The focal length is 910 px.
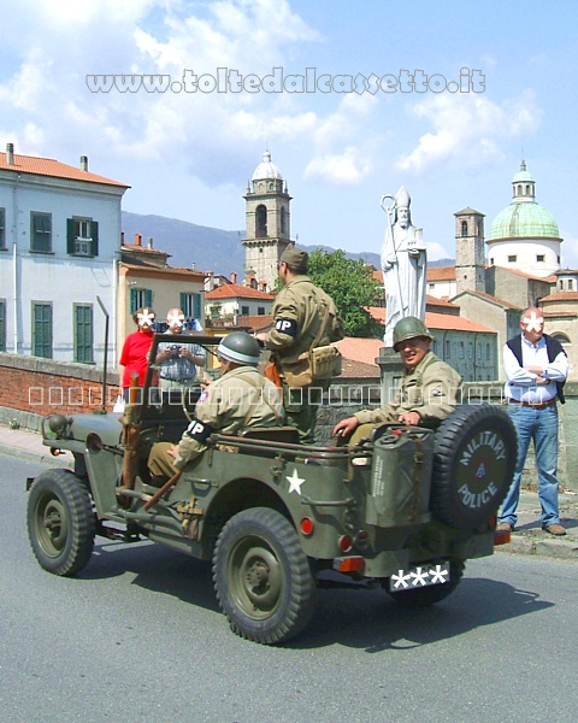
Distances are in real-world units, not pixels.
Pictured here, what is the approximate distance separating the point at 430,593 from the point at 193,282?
143 ft

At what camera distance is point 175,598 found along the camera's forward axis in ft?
21.2

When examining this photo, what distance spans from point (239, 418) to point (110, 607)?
164cm

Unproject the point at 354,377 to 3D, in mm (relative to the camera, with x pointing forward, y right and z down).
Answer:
(15992, 1149, 285)

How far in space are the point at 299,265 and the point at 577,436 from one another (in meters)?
5.20

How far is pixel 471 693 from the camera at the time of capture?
4.61 metres

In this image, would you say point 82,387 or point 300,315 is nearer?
point 300,315

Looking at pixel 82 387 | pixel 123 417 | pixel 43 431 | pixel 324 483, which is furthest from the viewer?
pixel 82 387

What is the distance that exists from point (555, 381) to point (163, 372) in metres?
3.84

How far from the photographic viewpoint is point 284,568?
517 centimetres

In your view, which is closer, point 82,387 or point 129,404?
point 129,404

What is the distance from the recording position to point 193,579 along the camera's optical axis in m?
7.02

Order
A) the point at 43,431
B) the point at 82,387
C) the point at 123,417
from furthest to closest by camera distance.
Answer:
the point at 82,387, the point at 43,431, the point at 123,417

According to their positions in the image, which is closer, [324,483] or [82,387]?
[324,483]

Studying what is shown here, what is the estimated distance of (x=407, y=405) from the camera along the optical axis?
19.5ft

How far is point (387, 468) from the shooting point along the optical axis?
4.99 metres

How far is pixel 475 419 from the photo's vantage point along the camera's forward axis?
17.6 ft

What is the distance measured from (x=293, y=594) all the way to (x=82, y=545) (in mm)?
2256

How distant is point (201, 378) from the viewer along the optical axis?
24.1ft

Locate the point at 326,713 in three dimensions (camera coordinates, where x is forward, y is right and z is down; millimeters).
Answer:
(4344, 180, 1676)

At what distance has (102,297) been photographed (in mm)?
43844

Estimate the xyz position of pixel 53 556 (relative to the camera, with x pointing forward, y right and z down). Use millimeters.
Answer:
(7000, -1805, 1491)

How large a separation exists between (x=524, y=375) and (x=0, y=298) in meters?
35.4
